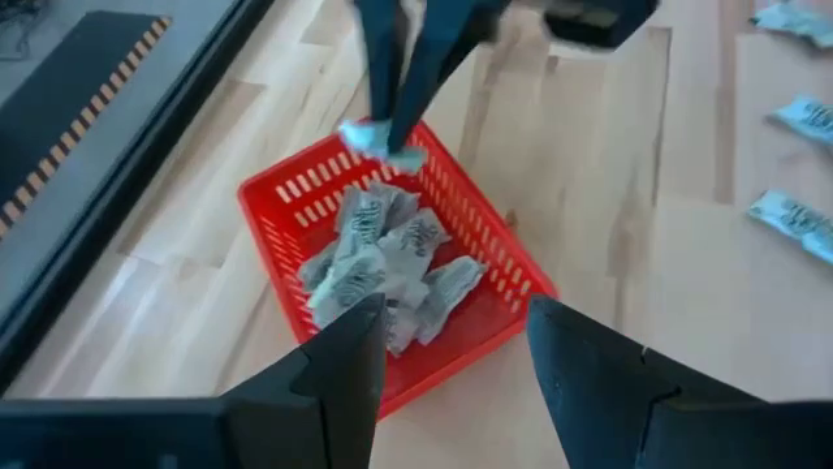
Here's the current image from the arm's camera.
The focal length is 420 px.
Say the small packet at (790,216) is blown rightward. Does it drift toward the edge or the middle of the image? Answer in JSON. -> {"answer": "the edge"}
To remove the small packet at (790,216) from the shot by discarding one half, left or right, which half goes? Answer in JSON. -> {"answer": "right"}
